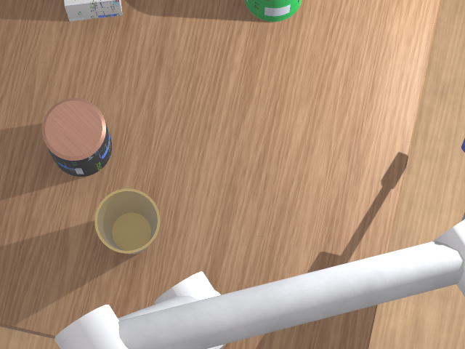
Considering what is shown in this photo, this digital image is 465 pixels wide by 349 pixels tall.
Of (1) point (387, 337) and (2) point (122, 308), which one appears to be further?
(1) point (387, 337)

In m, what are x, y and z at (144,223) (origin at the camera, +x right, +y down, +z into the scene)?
(-0.106, 0.059, 2.060)

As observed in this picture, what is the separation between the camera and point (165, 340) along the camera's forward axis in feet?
5.61

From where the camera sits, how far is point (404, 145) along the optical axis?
2082mm

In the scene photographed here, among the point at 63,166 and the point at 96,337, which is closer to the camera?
the point at 96,337

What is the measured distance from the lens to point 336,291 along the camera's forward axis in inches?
68.89

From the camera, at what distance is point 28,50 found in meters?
2.10

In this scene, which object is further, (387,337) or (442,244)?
(387,337)

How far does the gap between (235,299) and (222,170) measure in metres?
0.37

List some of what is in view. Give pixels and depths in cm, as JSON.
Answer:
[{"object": "can", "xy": [77, 137], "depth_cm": 197.1}]

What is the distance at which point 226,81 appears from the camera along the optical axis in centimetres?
209.6

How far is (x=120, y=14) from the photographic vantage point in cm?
210.4

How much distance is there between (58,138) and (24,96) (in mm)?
144

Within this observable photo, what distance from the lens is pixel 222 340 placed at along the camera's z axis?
173.2 centimetres

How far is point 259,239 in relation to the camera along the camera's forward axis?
206.1 centimetres

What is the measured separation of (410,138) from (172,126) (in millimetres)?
289

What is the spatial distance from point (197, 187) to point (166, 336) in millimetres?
391

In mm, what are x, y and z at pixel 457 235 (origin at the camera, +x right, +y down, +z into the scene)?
(234, 63, 1781)
